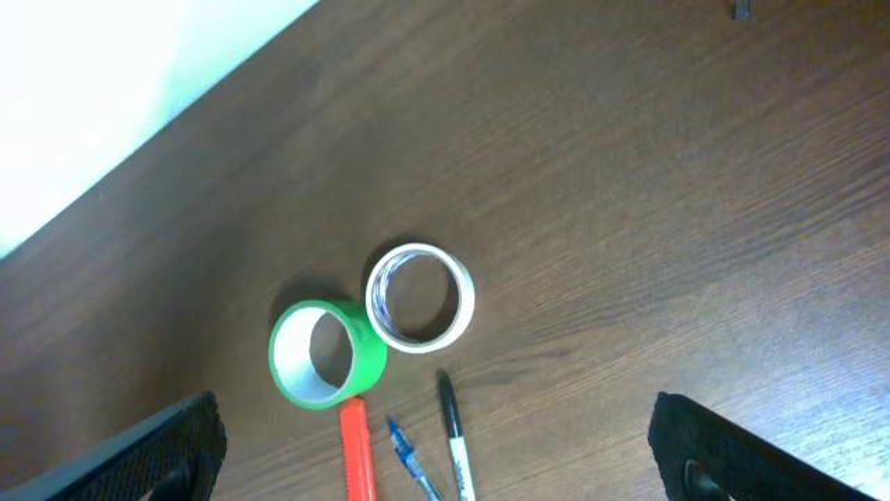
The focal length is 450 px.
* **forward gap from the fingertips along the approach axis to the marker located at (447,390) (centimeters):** 22
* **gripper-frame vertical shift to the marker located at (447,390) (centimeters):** down by 19
